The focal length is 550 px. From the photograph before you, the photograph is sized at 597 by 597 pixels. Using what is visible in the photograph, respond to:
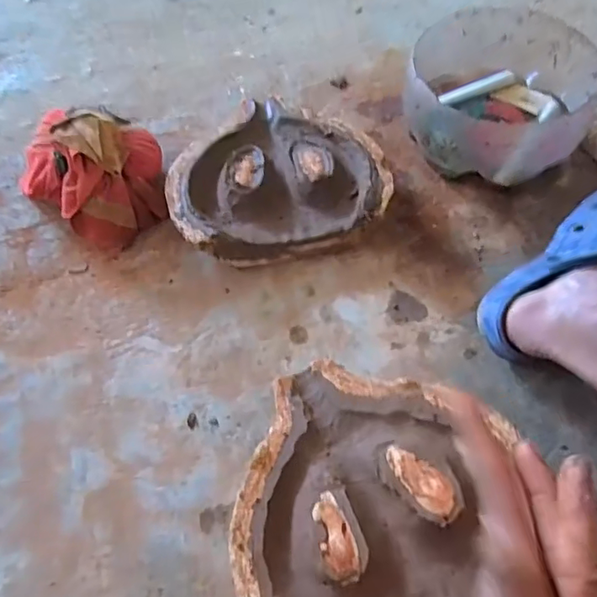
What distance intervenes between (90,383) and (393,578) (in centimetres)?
37.9

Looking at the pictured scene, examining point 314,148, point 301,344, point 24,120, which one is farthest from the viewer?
point 24,120

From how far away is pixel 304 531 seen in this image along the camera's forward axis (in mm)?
490

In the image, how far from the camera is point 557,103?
77.3 centimetres

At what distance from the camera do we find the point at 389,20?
0.953 m

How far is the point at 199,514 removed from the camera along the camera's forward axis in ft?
1.806

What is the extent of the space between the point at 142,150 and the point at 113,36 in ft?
1.178

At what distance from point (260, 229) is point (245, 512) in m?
0.335

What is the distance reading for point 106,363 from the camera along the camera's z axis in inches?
25.05

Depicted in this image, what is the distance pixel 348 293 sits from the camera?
671mm

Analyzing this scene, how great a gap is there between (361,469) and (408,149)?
467 mm

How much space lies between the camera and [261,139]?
0.754 m

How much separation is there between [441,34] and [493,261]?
0.347m

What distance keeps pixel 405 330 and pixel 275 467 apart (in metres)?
0.226

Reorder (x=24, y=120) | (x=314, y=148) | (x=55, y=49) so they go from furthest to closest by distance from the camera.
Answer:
(x=55, y=49)
(x=24, y=120)
(x=314, y=148)

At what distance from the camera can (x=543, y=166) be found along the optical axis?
697 millimetres

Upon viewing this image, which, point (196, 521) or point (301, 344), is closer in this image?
point (196, 521)

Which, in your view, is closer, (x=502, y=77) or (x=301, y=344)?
(x=301, y=344)

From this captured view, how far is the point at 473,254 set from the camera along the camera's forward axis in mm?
688

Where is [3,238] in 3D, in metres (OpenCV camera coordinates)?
(-0.392, -0.080, 0.735)

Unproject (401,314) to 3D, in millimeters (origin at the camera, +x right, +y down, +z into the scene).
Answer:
(122, 19, 653)

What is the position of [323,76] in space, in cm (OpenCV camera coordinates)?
(3.9, -35.2, 87.5)
